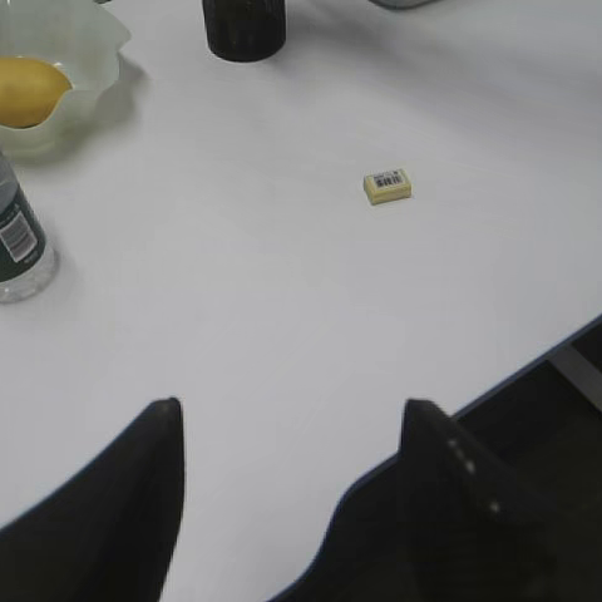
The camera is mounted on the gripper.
Is the yellow eraser at (385, 187) found on the right side of the jaws from the camera's view?
Answer:
Yep
How far must the jaws travel forward to reach the level of the yellow eraser at (385, 187) in inches? Number only.
Answer:
14.2
